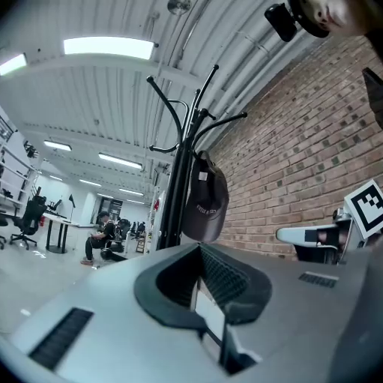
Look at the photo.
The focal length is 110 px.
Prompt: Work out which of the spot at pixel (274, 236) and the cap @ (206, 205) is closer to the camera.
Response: cap @ (206, 205)

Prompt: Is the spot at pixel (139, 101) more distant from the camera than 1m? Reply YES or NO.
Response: YES.

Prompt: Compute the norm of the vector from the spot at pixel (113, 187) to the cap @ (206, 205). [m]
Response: 4.42

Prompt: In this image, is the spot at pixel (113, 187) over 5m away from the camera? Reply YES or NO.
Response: NO.

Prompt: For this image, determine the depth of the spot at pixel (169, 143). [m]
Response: 2.61

